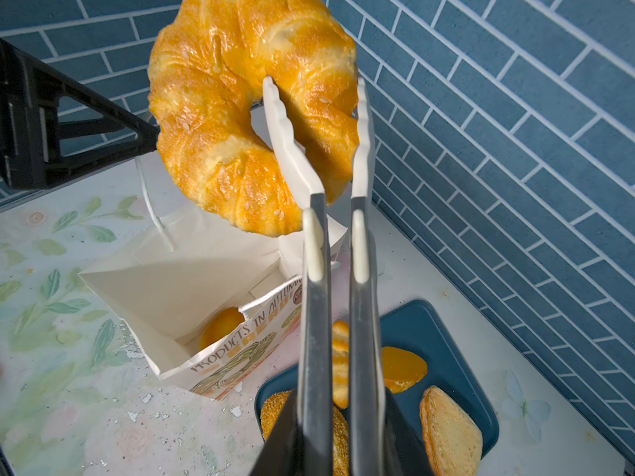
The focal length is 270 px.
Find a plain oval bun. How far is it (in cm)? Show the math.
Location: (450, 430)
Endpoints: (422, 434), (477, 428)
Apparent size = sqrt((477 - 422)**2 + (434 - 428)**2) = 55 px
Actual size ~ 9.5 cm
Depth = focal length * actual size / apparent size = 270 * 9.5 / 55 = 46.6 cm
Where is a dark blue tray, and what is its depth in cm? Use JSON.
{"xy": [413, 330], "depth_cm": 56.4}
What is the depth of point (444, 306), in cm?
61.1
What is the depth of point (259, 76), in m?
0.16
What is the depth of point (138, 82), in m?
0.53
